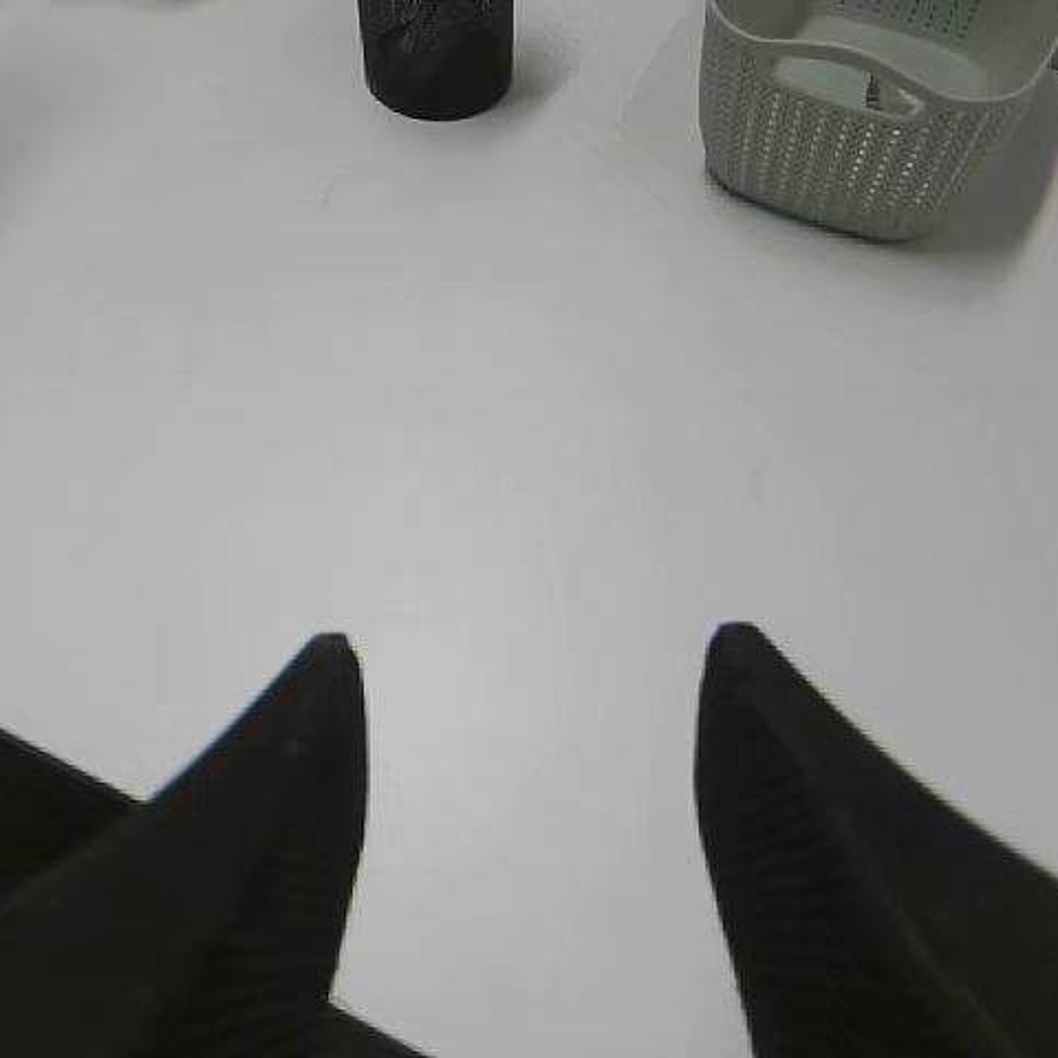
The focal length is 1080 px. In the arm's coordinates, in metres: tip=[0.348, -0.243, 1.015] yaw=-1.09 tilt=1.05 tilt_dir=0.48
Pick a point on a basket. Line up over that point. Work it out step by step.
Basket: pixel (849, 111)
Spot straight below the gripper: (523, 1054)
Offset right in the picture ≈ 0.139 m
Offset up in the picture ≈ 0.344 m
Picture right, in the arm's axes = (cos(yaw), sin(yaw)) = (cos(-1.09), sin(-1.09)) = (0.462, -0.887)
Picture up, in the arm's axes = (-sin(yaw), cos(yaw)) = (0.887, 0.462)
Move = offset right · picture right + offset up · picture up = 0.139 · (0.462, -0.887) + 0.344 · (0.887, 0.462) = (0.369, 0.036) m
Target = tip + move = (0.348, -0.243) + (0.369, 0.036) = (0.717, -0.207) m
Length of the move = √(0.369² + 0.036²) = 0.371 m
Already lined up (within 0.02 m)? 0.371 ≥ 0.02, so no
